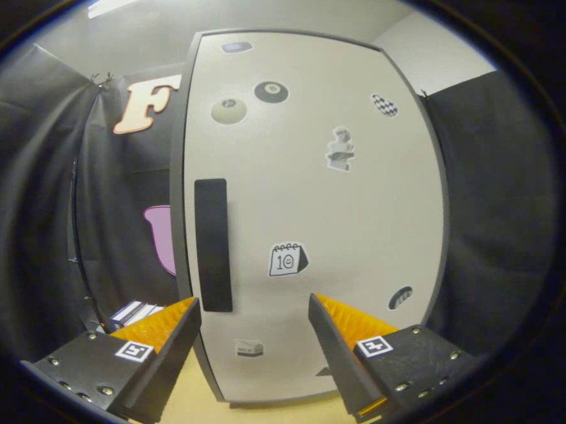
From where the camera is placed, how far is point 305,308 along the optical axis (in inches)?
8.81

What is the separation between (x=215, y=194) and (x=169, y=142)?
596 millimetres

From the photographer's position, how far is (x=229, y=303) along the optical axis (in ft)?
0.614

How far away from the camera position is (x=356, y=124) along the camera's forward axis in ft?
0.752

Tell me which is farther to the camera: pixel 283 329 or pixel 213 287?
pixel 283 329

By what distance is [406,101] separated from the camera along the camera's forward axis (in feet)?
0.814

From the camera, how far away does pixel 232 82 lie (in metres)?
0.212

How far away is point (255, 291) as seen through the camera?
0.214 metres

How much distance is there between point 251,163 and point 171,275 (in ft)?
1.968

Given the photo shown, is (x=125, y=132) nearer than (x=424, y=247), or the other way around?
(x=424, y=247)

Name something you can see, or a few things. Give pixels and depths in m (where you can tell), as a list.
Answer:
- calendar sticker (287, 259): 0.218 m
- cabinet door (327, 223): 0.223 m
- black cloth wall (28, 204)
- long black vertical handle (213, 245): 0.187 m
- pale ball (229, 111): 0.209 m
- black billiard ball (271, 92): 0.217 m

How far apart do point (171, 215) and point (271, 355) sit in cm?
24.9

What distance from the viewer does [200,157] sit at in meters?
0.203

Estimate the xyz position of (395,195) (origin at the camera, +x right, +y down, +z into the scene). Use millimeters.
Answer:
(143, -24, 236)

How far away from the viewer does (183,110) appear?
0.661 feet

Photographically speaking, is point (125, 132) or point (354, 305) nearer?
point (354, 305)

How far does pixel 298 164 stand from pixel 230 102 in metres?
0.119

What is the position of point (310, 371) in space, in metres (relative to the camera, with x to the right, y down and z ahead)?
(0.057, 0.288, 0.236)
